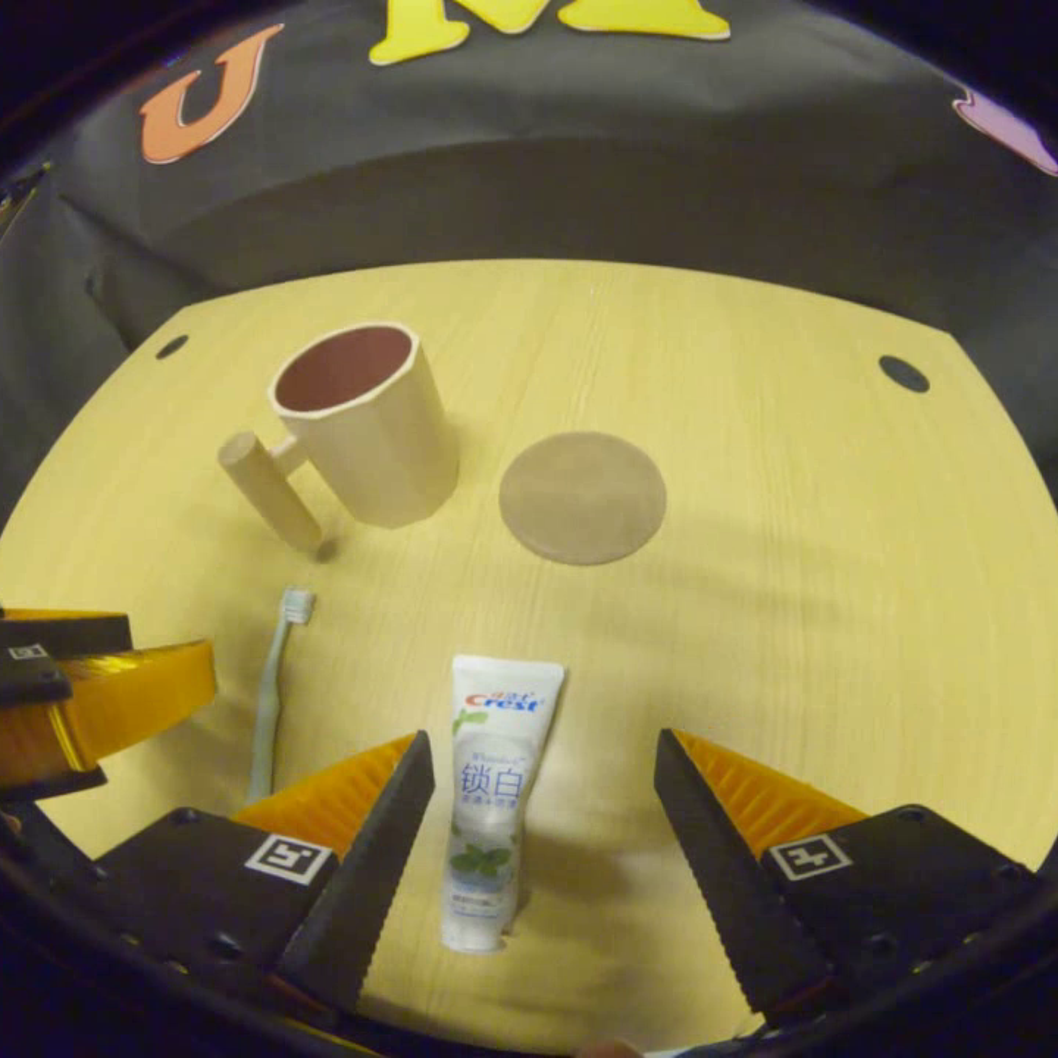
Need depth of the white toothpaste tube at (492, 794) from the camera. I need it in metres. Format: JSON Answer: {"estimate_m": 0.155}
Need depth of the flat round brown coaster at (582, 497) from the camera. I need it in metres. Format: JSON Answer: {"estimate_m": 0.240}
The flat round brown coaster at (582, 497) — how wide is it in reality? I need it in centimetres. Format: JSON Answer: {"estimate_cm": 8.8}
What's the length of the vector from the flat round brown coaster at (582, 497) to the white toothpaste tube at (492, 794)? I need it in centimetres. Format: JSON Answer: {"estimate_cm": 16.4}
